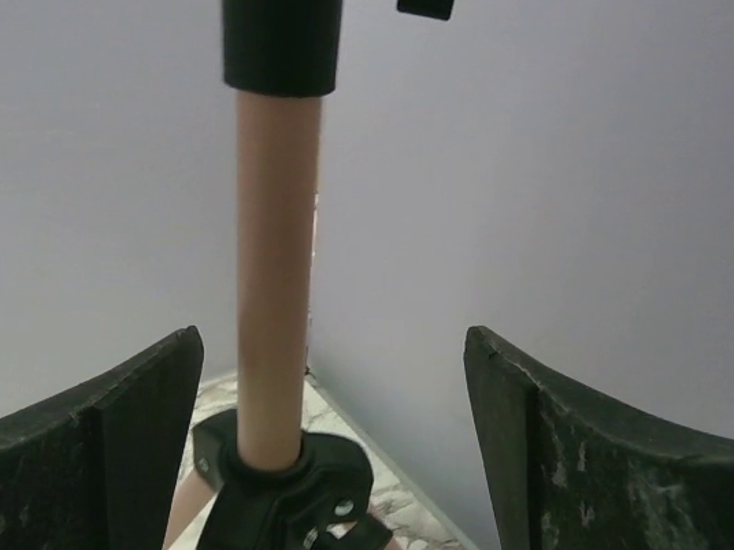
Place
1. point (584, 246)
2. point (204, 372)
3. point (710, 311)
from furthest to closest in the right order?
point (204, 372) > point (584, 246) > point (710, 311)

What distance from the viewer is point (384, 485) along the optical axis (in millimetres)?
531

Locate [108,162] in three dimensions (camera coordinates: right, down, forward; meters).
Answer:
(-0.237, -0.104, 0.483)

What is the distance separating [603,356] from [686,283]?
0.077 m

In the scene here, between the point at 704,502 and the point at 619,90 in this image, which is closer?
the point at 704,502

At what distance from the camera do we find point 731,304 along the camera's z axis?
0.308 m

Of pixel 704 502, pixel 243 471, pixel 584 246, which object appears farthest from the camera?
pixel 584 246

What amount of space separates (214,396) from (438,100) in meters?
0.408

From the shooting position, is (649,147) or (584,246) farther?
(584,246)

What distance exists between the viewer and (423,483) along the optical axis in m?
0.538

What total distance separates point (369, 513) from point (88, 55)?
44.2 centimetres

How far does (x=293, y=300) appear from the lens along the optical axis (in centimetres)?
13.8

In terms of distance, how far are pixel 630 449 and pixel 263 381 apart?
101 millimetres

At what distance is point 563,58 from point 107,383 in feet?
1.172

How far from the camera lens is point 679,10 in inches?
11.84

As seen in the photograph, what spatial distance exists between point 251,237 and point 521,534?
8.6cm

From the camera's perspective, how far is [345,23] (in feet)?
1.770

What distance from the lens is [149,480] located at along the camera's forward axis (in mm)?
112

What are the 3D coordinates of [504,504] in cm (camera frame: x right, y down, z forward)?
(2.9, 4.8, 11.3)

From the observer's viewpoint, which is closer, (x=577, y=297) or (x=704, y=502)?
(x=704, y=502)

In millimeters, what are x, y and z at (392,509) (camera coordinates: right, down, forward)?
(24, 221, 505)

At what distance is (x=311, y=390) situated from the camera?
647 mm

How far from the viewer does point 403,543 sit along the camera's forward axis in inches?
18.69
